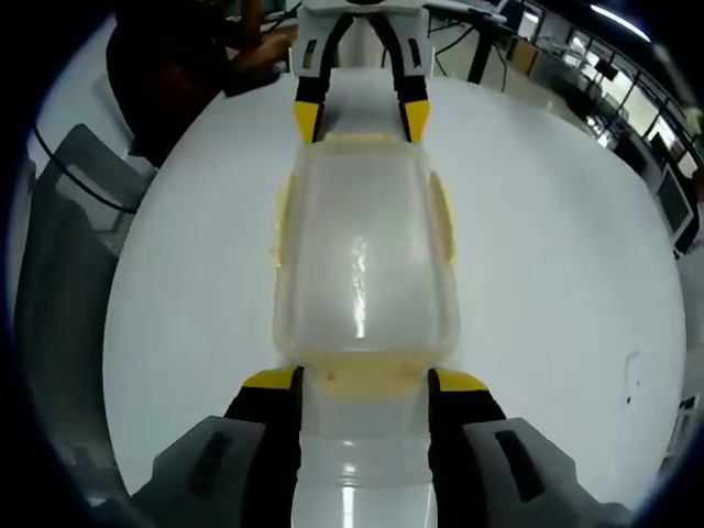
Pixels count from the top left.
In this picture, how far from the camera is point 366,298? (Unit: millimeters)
139 mm

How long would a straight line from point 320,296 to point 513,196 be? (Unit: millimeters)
185 mm

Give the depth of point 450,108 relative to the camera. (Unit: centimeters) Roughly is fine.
23 cm

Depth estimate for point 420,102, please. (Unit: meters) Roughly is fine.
0.15 m

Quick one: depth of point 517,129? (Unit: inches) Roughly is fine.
9 in

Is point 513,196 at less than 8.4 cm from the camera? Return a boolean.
false

